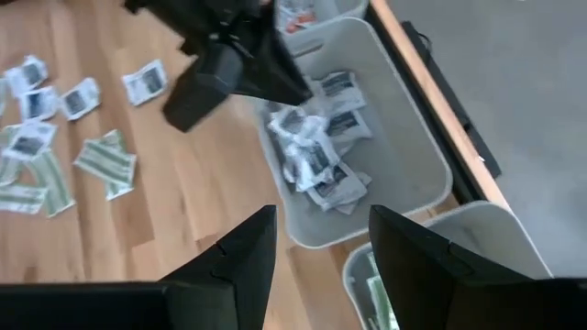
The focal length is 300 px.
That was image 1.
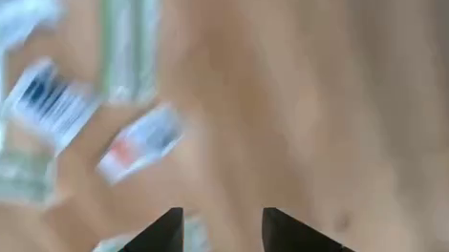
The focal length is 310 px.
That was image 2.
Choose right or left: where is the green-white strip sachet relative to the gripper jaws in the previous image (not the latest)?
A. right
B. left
B
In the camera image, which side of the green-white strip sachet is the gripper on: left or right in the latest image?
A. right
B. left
A
